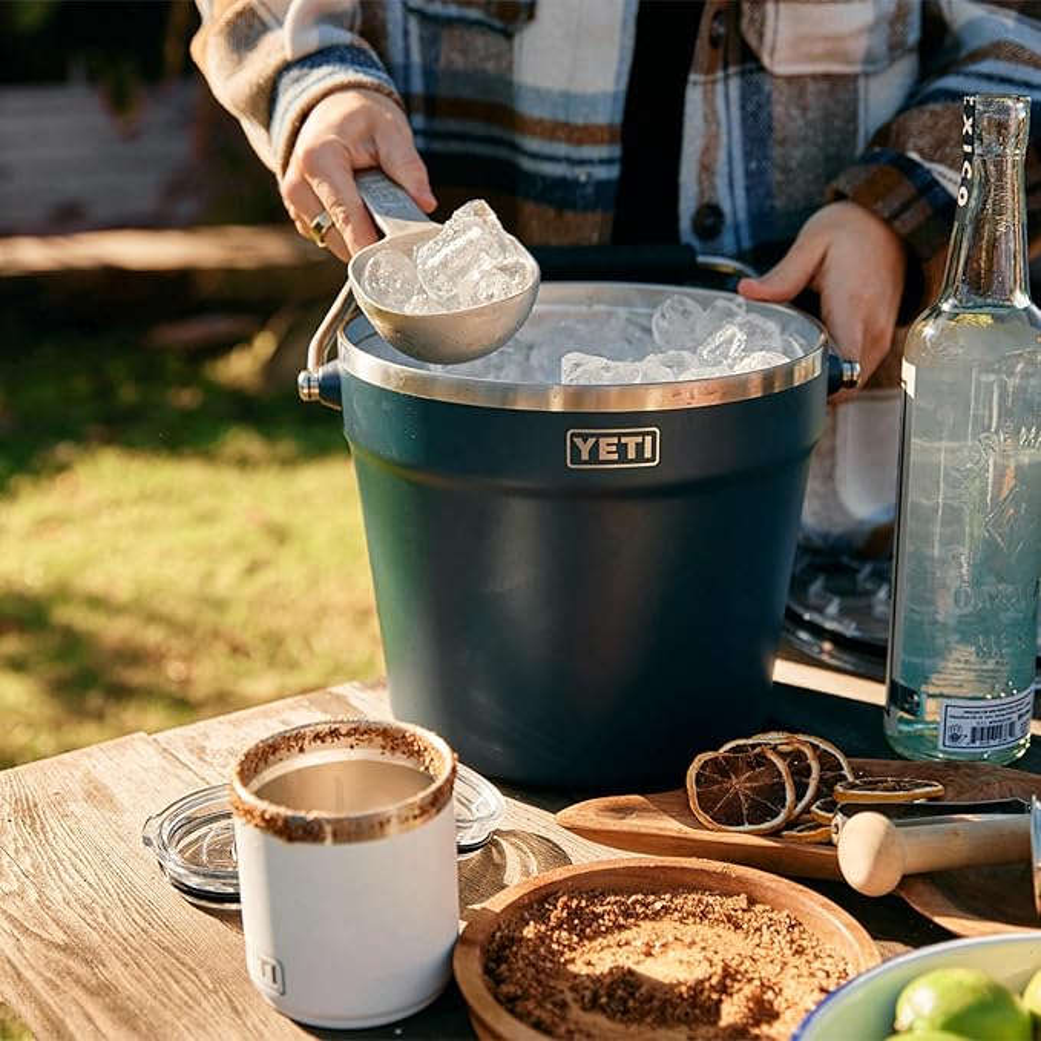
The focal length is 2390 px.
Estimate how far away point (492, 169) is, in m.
1.737
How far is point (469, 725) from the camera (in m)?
1.344
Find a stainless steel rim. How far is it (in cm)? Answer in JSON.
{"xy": [600, 393], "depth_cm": 123.4}
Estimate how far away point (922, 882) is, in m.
1.204
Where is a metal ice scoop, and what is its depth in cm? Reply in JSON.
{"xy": [439, 325], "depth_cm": 130.2}
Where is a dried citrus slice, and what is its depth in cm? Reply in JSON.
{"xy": [886, 790], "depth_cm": 126.4}
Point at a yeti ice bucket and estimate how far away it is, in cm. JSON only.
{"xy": [577, 545], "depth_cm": 126.7}
